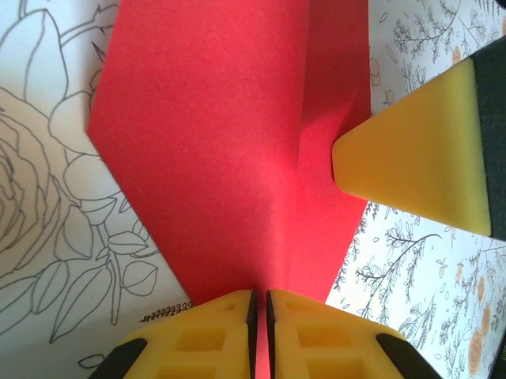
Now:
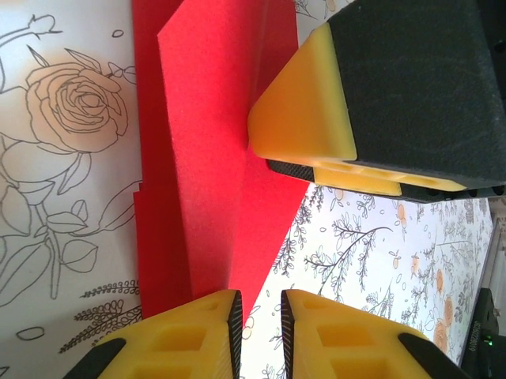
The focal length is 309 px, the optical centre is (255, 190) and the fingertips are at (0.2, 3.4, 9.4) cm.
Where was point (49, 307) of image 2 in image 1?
[109, 333]
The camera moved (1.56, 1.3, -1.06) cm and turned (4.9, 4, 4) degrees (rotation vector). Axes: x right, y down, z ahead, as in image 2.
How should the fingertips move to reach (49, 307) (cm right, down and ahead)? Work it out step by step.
Match in image 1: (109, 333)
Lens distortion: small
With the camera's turn undone = (109, 333) rotated by (-4.9, -4, -4) degrees = (86, 384)
Parallax in y = 384 − 307 = 77 px
Pixels from centre = 384 − 190 = 194 px
Depth = (focal length × move down − pixels from centre × move ahead) / parallax = (309 × 1.3 − 194 × (-1.06)) / 77 = (401.7 − (-205.64)) / 77 = 607.34 / 77 = 7.9 cm
Right of the camera ≈ -5.4 cm
Down from the camera ≈ 3.1 cm
From the fingertips = (right, down, depth) − fingertips = (-5.4, 3.1, 7.9) − (0.2, 3.4, 9.4) = (-5.6, -0.3, -1.5) cm
Between the fingers? no
